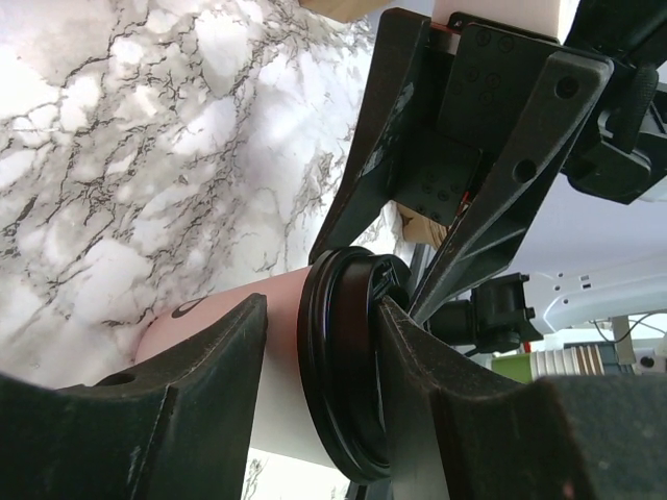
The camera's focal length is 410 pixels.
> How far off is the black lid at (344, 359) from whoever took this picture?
134 mm
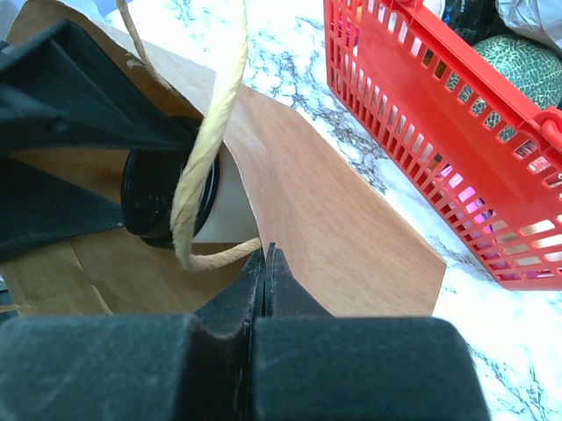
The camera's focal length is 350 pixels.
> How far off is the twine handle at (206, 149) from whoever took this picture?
125 mm
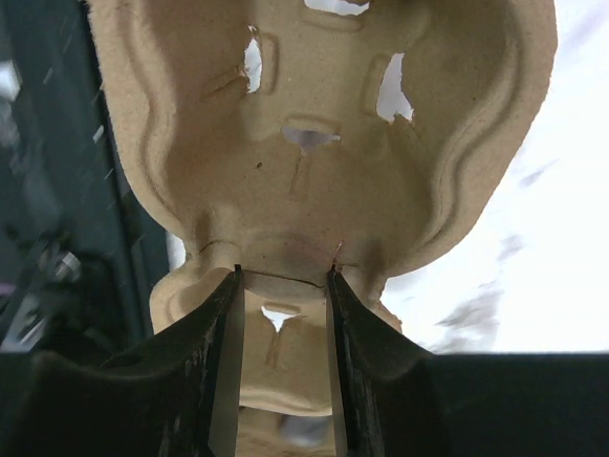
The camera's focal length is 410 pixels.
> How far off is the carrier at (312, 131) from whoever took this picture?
147 mm
